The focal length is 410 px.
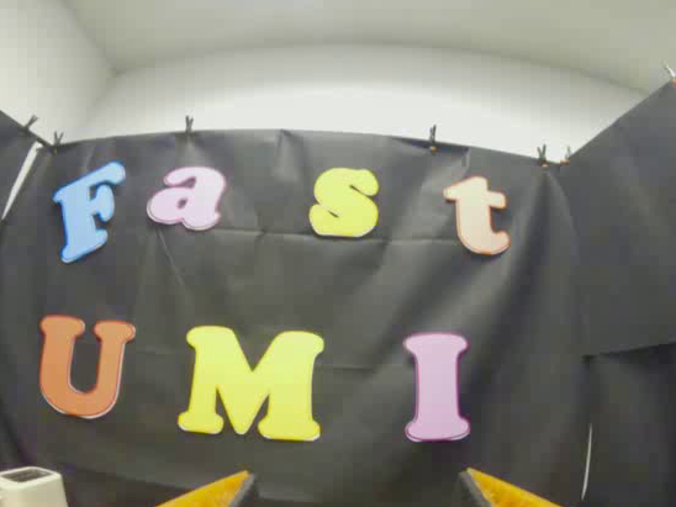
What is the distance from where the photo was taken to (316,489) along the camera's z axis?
0.776 metres

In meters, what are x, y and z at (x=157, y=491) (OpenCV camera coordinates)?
(-0.455, 0.626, 0.729)

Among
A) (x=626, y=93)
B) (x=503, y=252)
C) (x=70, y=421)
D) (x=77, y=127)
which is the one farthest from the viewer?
(x=626, y=93)

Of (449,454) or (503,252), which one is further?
(503,252)

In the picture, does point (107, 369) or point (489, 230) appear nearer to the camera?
point (107, 369)

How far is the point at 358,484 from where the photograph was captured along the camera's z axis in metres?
0.783

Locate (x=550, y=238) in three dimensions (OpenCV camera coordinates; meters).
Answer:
(0.660, -0.077, 1.126)

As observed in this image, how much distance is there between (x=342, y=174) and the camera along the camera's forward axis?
1.210 metres

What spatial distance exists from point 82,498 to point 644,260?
158.9 centimetres

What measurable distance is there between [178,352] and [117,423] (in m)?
0.274

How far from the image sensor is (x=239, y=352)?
3.100 feet

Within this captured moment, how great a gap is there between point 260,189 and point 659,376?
3.960 feet

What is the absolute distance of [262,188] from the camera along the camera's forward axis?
1176 mm

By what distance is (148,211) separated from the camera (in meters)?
1.096

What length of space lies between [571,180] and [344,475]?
1257mm

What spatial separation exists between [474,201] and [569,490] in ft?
3.277

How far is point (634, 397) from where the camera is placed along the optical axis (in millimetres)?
702

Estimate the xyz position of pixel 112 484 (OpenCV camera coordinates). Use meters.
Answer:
(-0.571, 0.603, 0.704)

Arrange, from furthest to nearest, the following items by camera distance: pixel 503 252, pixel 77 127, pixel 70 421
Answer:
pixel 77 127 > pixel 503 252 > pixel 70 421

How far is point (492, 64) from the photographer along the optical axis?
7.280ft

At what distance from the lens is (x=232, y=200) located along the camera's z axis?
114.8 centimetres

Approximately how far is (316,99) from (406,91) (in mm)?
481

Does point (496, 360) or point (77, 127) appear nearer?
point (496, 360)
